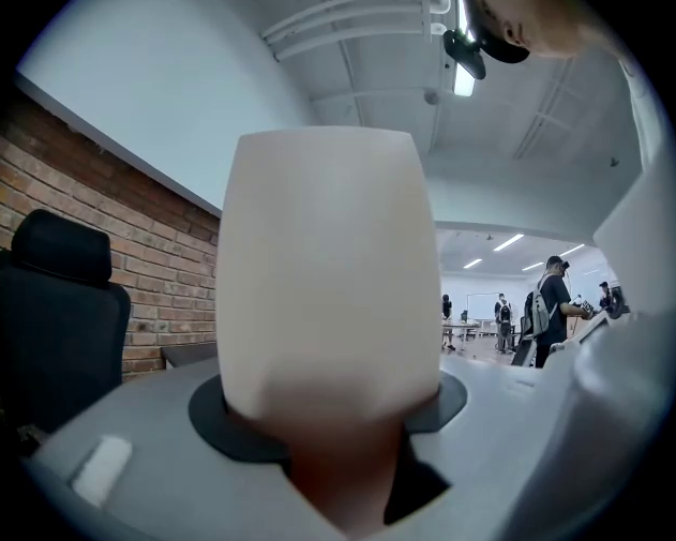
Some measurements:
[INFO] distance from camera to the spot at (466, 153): 174.4 centimeters
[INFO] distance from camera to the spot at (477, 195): 162.6 centimeters
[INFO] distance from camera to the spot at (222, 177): 60.1 centimeters
